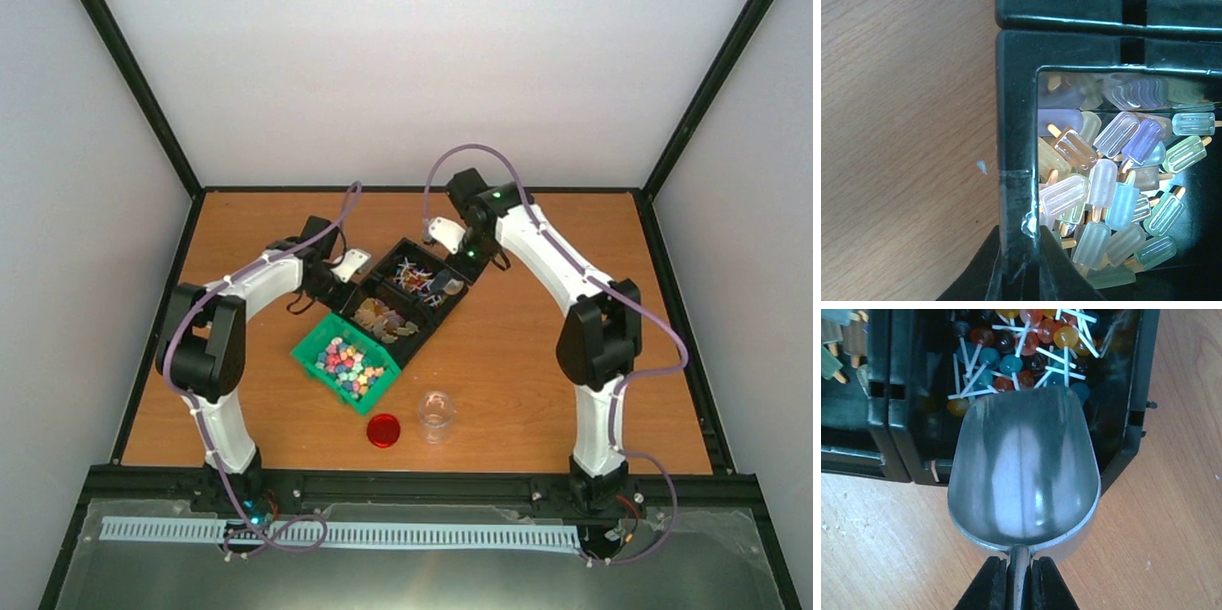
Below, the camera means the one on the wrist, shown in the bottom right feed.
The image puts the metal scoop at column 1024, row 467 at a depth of 12 cm.
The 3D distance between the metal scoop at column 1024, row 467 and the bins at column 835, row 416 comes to 17 cm.
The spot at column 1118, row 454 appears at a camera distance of 15 cm.
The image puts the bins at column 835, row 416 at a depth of 22 cm.
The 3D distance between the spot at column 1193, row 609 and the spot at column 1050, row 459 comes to 22 cm.
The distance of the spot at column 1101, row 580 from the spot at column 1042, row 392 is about 17 cm.
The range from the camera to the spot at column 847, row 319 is 20 cm.
